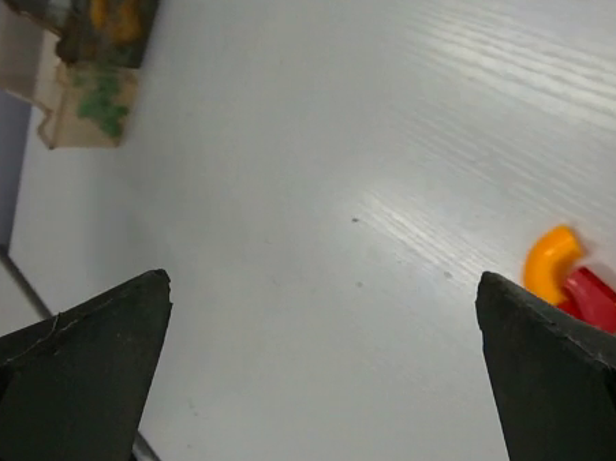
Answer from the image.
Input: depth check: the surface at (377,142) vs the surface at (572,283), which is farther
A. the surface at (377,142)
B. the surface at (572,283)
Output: A
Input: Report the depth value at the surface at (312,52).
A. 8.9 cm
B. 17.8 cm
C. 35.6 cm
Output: C
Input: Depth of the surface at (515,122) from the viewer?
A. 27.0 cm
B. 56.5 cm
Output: A
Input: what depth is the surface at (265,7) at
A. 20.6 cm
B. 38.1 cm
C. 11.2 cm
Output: B
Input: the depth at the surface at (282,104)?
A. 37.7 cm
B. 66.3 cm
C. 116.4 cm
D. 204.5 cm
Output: A
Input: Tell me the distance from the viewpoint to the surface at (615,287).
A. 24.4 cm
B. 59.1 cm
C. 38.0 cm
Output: A
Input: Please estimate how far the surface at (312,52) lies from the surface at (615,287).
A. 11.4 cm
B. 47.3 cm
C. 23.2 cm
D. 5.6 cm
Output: C
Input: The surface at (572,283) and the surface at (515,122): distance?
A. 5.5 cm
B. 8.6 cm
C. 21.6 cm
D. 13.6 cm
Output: B
